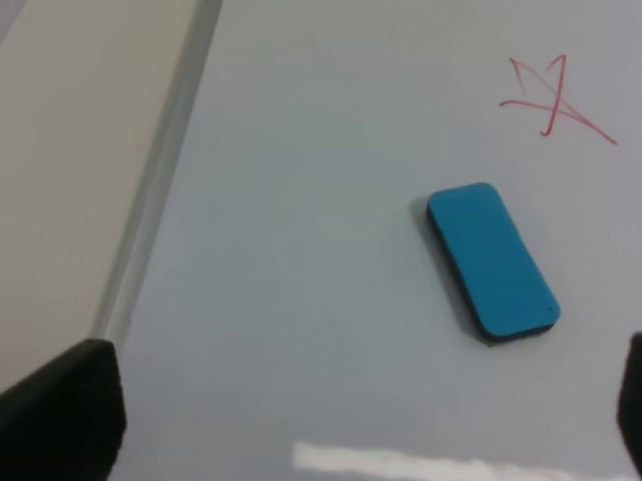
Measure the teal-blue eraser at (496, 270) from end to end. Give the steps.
Physical span: about 9.0 cm
Endpoints: (459, 187), (526, 335)
Span in the image = sqrt((526 - 459)^2 + (335 - 187)^2) = 162 px
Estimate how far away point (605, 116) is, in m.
0.369
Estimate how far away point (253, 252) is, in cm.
33.7
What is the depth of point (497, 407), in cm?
29.5
